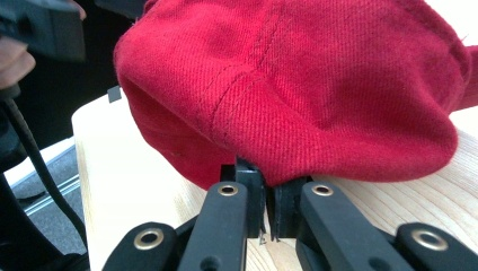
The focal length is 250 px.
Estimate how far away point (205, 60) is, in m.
0.088
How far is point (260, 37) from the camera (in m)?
0.092
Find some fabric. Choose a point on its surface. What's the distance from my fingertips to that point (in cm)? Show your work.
Where the fingertips would meet: at (258, 149), depth ≈ 11.2 cm
Fabric: at (311, 87), depth ≈ 9.0 cm
Ahead = object depth - fingertip depth = 9.0 - 11.2 = -2.2 cm
Right of the fingertips ≈ 1.8 cm
Down from the fingertips ≈ -2.4 cm
Straight-line distance = sqrt(ahead^2 + right^2 + down^2) = sqrt((-2.2)^2 + 1.8^2 + (-2.4)^2) = 3.7 cm
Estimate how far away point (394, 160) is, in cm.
8.9
